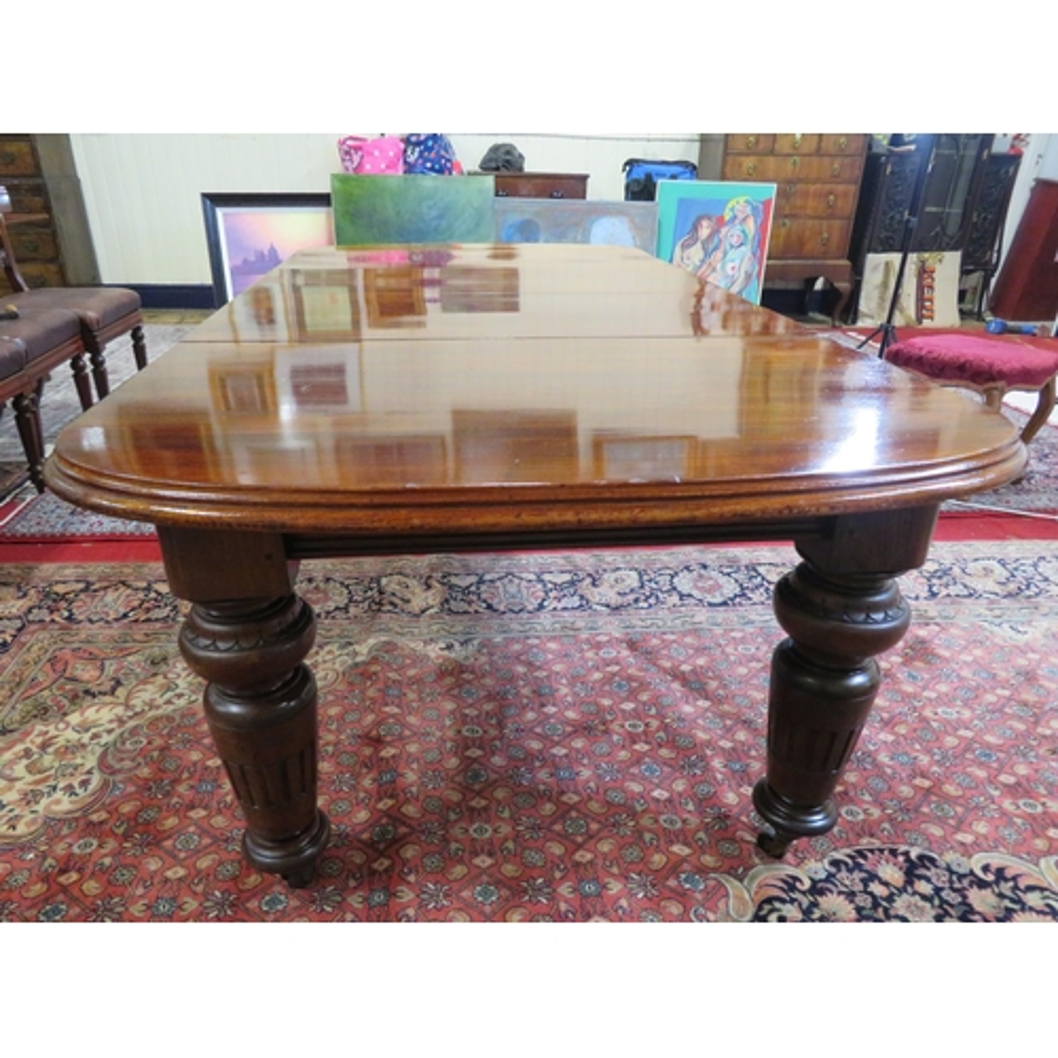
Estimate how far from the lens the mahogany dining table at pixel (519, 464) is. 1.36 metres
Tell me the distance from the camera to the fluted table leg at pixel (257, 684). 1.46 metres
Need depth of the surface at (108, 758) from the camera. 1.73 metres
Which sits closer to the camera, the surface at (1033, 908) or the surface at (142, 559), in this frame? The surface at (1033, 908)
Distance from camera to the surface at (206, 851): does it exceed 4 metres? No
